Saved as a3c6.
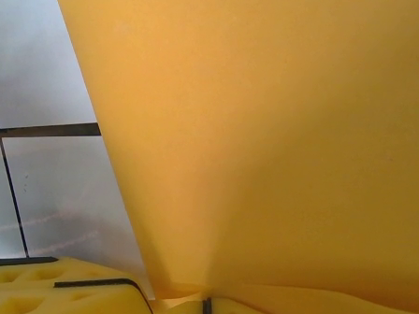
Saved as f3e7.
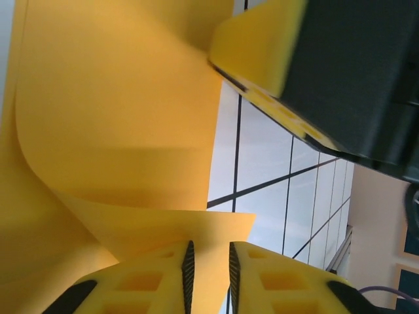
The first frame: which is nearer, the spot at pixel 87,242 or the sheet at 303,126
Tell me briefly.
It looks like the sheet at 303,126 is nearer.

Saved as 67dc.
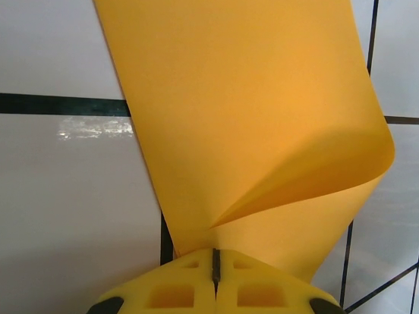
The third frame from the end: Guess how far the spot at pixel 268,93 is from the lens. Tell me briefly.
Looks like 7.0 cm.

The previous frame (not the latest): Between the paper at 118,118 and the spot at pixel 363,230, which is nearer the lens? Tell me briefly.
That would be the paper at 118,118.

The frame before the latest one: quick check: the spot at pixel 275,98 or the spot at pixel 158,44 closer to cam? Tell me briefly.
The nearer one is the spot at pixel 275,98.

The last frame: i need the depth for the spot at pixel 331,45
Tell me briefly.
The camera is 11.7 cm from the spot at pixel 331,45.

